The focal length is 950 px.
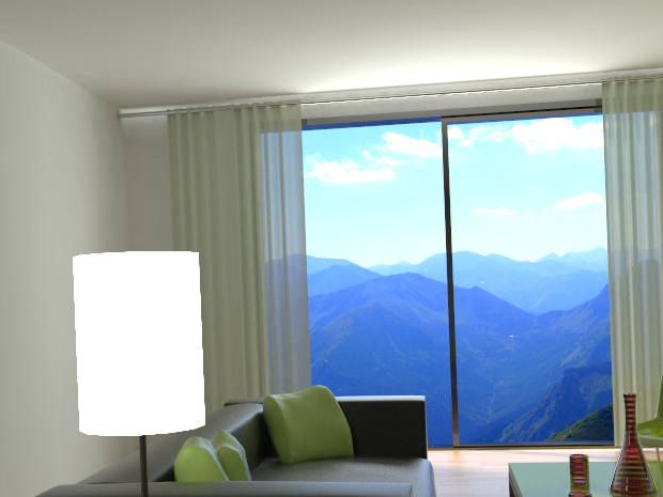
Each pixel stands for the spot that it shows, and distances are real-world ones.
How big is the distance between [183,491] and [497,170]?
1109 cm

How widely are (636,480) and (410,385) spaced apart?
9746 mm

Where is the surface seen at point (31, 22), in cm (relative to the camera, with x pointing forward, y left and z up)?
(499, 157, 118)

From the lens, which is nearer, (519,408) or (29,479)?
(29,479)

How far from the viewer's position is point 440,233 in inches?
517

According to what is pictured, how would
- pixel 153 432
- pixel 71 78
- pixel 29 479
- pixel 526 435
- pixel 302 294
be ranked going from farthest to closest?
pixel 526 435 > pixel 302 294 > pixel 71 78 > pixel 29 479 > pixel 153 432

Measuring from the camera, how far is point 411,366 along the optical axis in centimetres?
1306

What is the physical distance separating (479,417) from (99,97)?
7.95 m

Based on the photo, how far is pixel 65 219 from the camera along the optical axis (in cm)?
602

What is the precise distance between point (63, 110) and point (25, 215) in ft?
3.18

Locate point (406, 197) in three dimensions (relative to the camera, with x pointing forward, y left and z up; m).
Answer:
(13.19, -1.03, 0.70)

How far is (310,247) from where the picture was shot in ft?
42.9

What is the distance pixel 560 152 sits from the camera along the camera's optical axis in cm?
1293

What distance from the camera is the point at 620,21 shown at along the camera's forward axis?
5531 millimetres

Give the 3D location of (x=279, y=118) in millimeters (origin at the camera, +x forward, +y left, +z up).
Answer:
(7015, 383, 952)

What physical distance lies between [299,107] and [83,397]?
201 inches

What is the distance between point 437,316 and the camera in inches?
515

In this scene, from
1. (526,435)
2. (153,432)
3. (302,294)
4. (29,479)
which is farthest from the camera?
(526,435)

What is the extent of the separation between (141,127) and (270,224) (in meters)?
1.28

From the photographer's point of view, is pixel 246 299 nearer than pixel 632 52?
No

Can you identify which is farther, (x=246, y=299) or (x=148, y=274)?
(x=246, y=299)

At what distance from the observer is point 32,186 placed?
18.2ft

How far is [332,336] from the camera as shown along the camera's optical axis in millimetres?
13053
